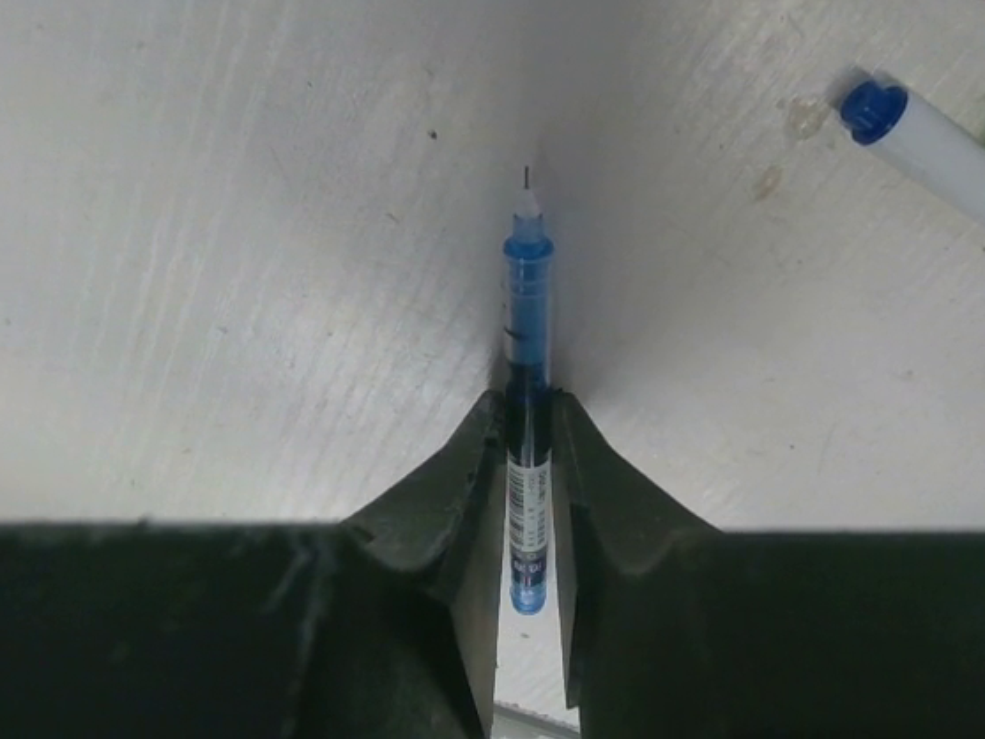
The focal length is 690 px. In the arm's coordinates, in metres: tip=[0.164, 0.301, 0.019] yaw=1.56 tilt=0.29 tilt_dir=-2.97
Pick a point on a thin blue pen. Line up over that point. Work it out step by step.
Thin blue pen: pixel (527, 248)
Spot straight below the gripper: (530, 399)
Gap right in the image ≈ 0.001 m
Gap up in the image ≈ 0.041 m
Image right, in the arm's axes = (cos(yaw), sin(yaw)) = (cos(1.56), sin(1.56)) = (0.011, 1.000)
Image up, in the arm's axes = (-sin(yaw), cos(yaw)) = (-1.000, 0.011)
Move = gap right × image right + gap up × image up = 0.001 × (0.011, 1.000) + 0.041 × (-1.000, 0.011) = (-0.041, 0.001) m
Target = tip + move = (0.164, 0.301) + (-0.041, 0.001) = (0.123, 0.302) m
Length of the move = √((-0.041)² + 0.001²) = 0.041 m
Lined up before the move (within 0.02 m)? 0.041 ≥ 0.02, so no
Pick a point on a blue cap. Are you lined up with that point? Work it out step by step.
Blue cap: pixel (874, 106)
Spot straight below the gripper: (530, 399)
Gap right in the image ≈ 0.053 m
Gap up in the image ≈ 0.068 m
Image right, in the arm's axes = (cos(yaw), sin(yaw)) = (cos(1.56), sin(1.56)) = (0.011, 1.000)
Image up, in the arm's axes = (-sin(yaw), cos(yaw)) = (-1.000, 0.011)
Move = gap right × image right + gap up × image up = 0.053 × (0.011, 1.000) + 0.068 × (-1.000, 0.011) = (-0.067, 0.054) m
Target = tip + move = (0.164, 0.301) + (-0.067, 0.054) = (0.097, 0.355) m
Length of the move = √((-0.067)² + 0.054²) = 0.086 m
Lined up (within 0.02 m)? 0.086 ≥ 0.02, so no
